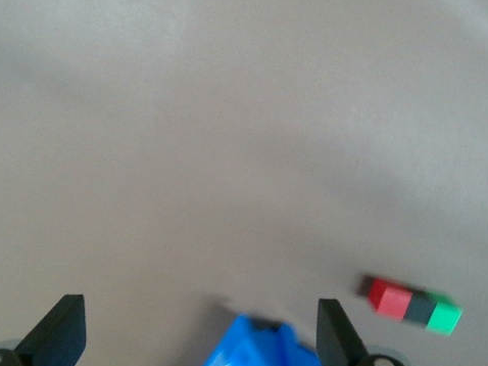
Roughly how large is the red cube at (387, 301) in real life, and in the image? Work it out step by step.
True size ≈ 4.3 cm
Endpoints: (383, 315), (394, 282)
Size in pixels = √((394 − 383)² + (315 − 282)²) = 35 px
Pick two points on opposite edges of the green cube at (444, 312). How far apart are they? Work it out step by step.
True size ≈ 4.6 cm
Endpoints: (444, 295), (444, 333)
Size in pixels = 333 − 295 = 38 px
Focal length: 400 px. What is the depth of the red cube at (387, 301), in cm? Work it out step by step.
Distance from the camera = focal length × true size / size in pixels = 400 × 4.3 / 35 = 49.1 cm
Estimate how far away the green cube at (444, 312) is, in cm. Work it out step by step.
Distance from the camera = focal length × true size / size in pixels = 400 × 4.6 / 38 = 48.4 cm
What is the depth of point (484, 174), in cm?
47.0
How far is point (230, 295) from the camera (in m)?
0.517
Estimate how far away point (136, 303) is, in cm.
52.5
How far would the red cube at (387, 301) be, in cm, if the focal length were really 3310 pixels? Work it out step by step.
Distance from the camera = focal length × true size / size in pixels = 3310 × 4.3 / 35 = 406.7 cm
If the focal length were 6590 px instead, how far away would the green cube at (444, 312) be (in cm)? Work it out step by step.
Distance from the camera = focal length × true size / size in pixels = 6590 × 4.6 / 38 = 797.7 cm
